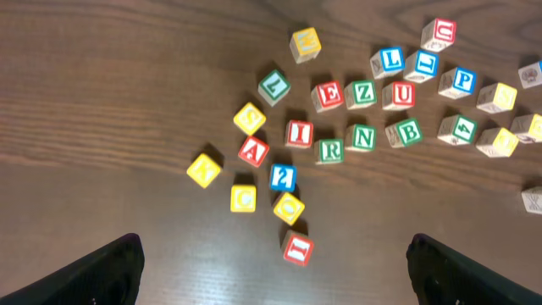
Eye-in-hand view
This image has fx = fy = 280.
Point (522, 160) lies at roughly 402 mm from the camera.
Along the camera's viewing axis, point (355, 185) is 376 mm out.
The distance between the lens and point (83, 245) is 340 mm.
